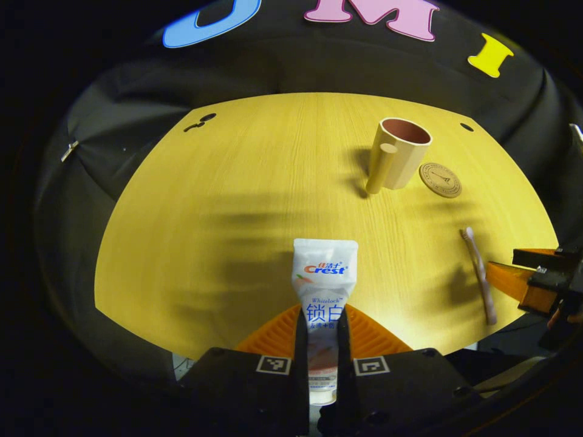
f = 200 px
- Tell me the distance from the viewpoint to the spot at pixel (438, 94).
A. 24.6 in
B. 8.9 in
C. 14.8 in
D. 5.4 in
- C. 14.8 in
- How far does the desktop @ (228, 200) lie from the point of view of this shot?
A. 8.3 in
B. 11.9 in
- B. 11.9 in
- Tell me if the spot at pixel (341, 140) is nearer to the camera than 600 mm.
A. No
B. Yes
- B. Yes
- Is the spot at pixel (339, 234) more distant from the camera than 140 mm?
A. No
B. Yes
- B. Yes
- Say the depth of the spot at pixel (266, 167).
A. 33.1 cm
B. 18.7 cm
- A. 33.1 cm
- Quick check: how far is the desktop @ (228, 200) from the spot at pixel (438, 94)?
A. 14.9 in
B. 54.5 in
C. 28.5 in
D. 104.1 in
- C. 28.5 in
